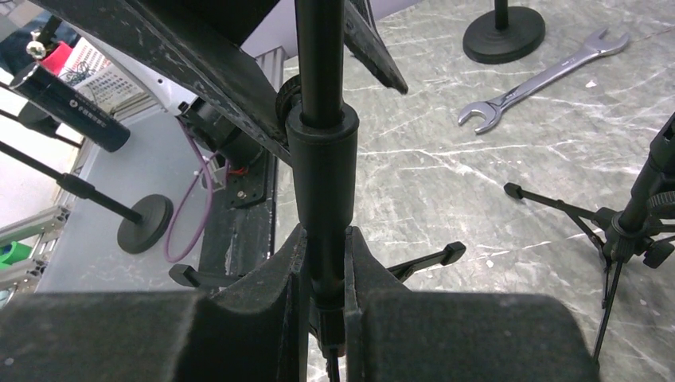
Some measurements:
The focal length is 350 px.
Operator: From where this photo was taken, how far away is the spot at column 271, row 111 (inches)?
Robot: 4.5 in
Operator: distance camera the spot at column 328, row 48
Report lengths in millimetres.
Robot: 74 mm
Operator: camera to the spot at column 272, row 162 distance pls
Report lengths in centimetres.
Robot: 55.3 cm
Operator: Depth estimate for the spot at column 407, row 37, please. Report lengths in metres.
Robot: 0.596 m
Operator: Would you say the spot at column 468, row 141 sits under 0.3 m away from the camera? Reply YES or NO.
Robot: NO
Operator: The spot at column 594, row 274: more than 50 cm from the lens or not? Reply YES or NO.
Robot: NO
